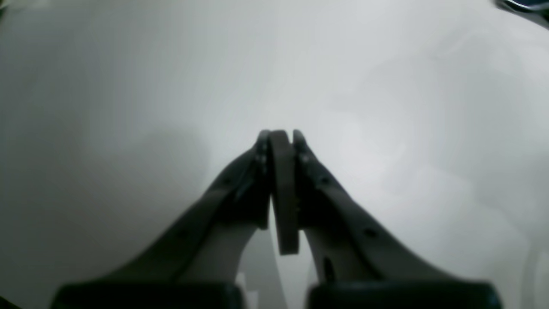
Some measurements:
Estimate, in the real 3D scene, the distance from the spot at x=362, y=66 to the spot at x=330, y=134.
About 7.7 centimeters apart.
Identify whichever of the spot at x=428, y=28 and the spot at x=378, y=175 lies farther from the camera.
The spot at x=428, y=28.
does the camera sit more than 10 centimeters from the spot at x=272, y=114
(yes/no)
yes
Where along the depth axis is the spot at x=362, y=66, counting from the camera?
I'd estimate 22.3 centimeters.
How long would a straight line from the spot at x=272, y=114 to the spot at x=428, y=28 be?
I'd say 17.9 centimeters.
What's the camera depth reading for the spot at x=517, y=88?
20.3 centimeters, roughly.
